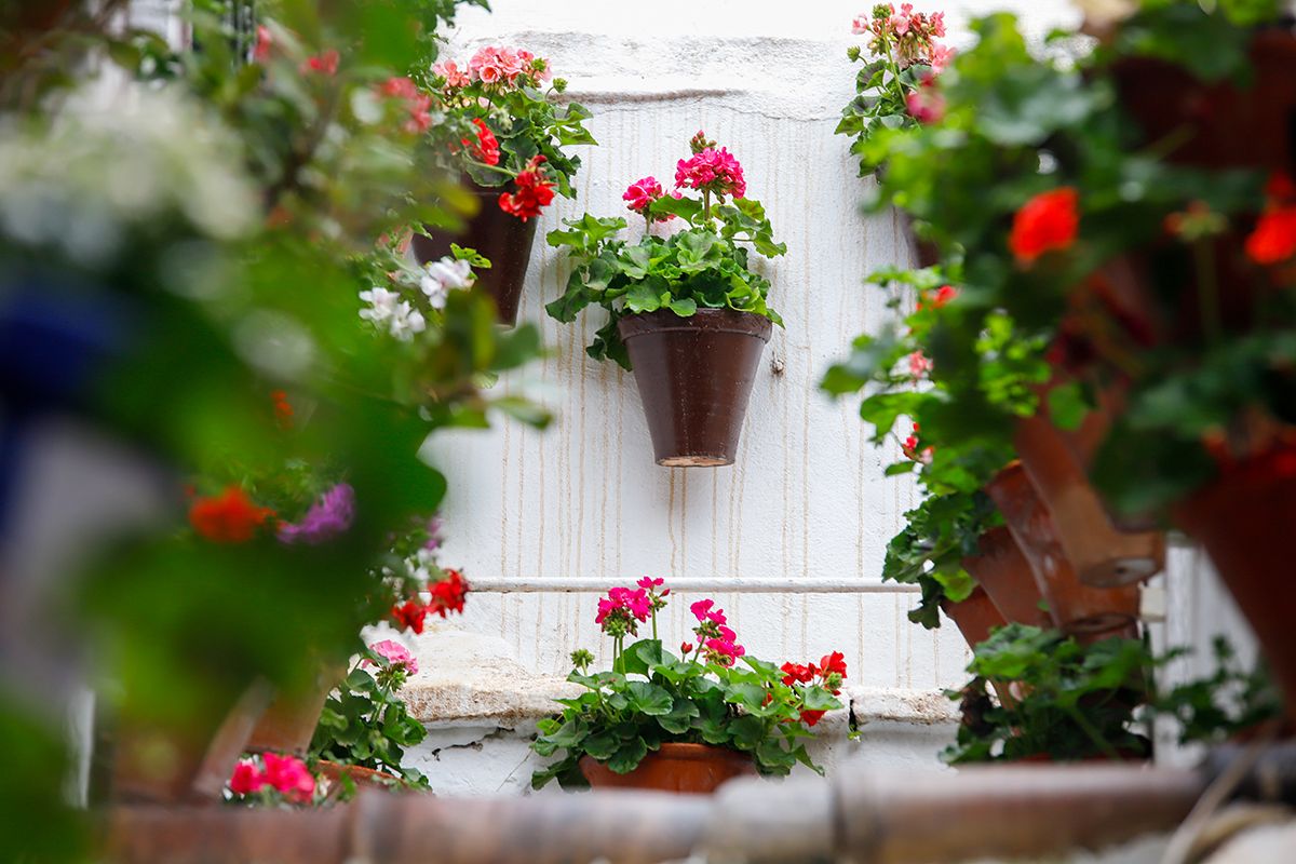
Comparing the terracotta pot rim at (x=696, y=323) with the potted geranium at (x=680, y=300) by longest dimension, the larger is the potted geranium.
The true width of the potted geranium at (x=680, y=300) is 1 foot.
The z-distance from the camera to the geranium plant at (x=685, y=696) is 9 feet.
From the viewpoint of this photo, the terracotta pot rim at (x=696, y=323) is 10 feet away.
